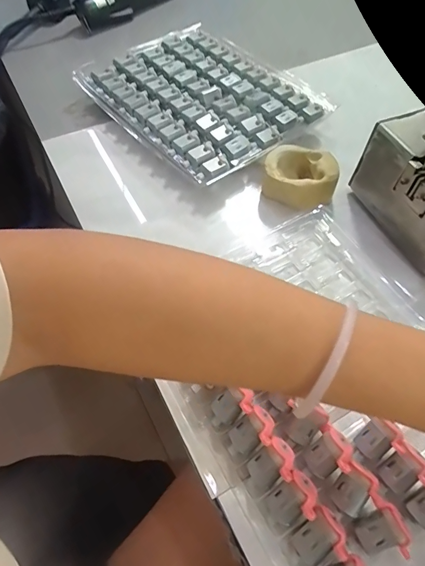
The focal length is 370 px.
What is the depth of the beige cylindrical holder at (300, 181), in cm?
36.9
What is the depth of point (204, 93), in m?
0.420
